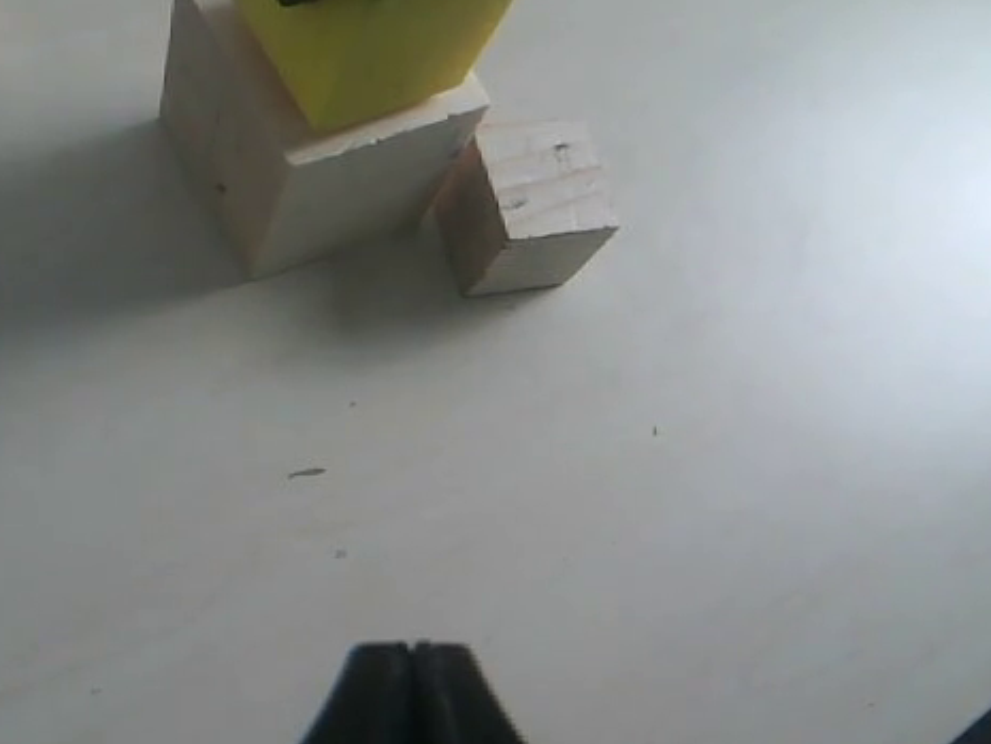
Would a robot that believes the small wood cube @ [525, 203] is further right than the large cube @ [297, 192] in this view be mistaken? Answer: no
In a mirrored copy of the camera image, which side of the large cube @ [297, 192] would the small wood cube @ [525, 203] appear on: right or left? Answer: left
